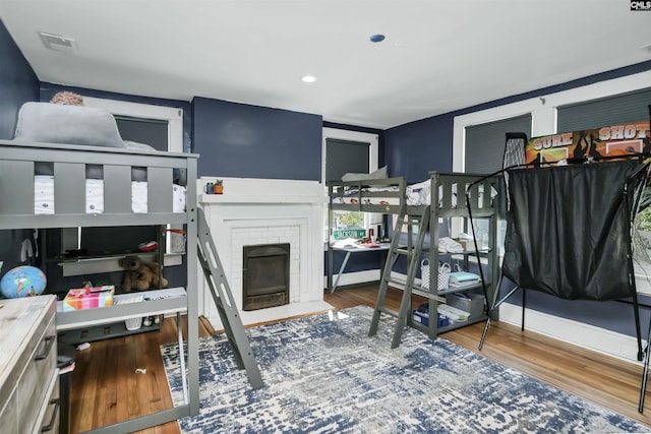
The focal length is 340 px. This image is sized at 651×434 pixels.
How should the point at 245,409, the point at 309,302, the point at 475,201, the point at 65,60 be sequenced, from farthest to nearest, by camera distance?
the point at 309,302 > the point at 475,201 > the point at 65,60 > the point at 245,409

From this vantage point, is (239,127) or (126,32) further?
(239,127)

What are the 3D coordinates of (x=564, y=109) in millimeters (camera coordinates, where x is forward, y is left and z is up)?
(3139, -2190, 990)

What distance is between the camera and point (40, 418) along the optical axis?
127 cm

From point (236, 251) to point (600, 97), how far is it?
3.62m

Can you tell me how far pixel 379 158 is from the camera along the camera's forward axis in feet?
16.9

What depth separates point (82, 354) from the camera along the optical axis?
278 cm

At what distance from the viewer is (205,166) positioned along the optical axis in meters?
3.61

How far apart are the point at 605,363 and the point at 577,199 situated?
4.33ft

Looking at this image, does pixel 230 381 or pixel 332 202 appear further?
pixel 332 202

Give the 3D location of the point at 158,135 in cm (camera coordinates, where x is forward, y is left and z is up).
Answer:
(366, 179, 87)

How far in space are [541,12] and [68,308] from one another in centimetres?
303

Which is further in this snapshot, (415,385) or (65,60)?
(65,60)

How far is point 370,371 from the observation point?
2467mm

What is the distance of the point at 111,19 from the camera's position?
2.10m

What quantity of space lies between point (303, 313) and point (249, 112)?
230 centimetres

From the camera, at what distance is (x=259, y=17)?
6.73 feet

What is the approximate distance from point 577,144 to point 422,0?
195 cm

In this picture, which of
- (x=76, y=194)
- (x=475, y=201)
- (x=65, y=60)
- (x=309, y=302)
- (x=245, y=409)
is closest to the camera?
(x=76, y=194)

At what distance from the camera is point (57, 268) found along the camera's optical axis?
3158 millimetres

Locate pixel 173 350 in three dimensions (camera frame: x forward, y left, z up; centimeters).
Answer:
(281, 125, -110)

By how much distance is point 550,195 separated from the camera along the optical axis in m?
2.66
